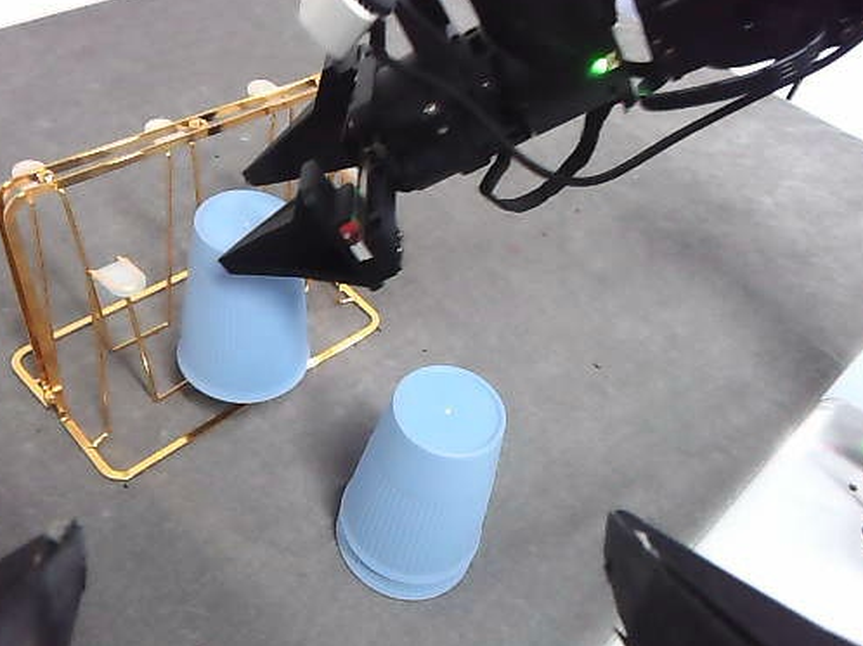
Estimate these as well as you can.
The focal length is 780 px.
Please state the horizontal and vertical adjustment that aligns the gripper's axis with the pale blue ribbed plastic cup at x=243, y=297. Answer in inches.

2.3 in left, 2.0 in down

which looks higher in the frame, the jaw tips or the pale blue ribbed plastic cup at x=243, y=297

the pale blue ribbed plastic cup at x=243, y=297

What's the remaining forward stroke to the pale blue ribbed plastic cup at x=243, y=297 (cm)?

30.4 cm

